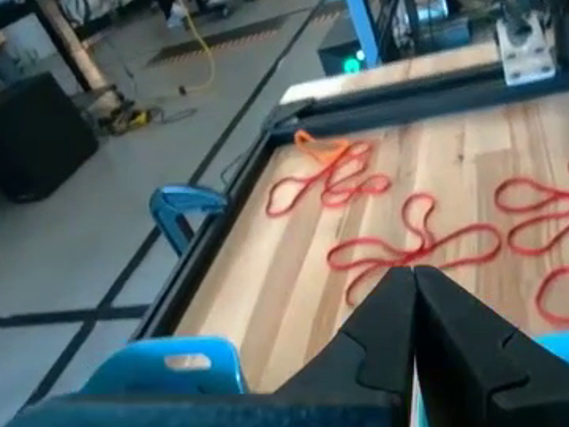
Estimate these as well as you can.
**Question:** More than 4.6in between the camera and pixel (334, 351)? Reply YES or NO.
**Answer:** NO.

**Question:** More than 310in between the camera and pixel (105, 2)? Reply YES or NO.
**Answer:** NO.

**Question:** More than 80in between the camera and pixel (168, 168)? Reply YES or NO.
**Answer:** YES.

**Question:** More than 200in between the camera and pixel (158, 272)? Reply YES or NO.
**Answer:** NO.

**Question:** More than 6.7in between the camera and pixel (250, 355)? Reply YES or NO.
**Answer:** YES.

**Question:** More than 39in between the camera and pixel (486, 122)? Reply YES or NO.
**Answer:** NO.

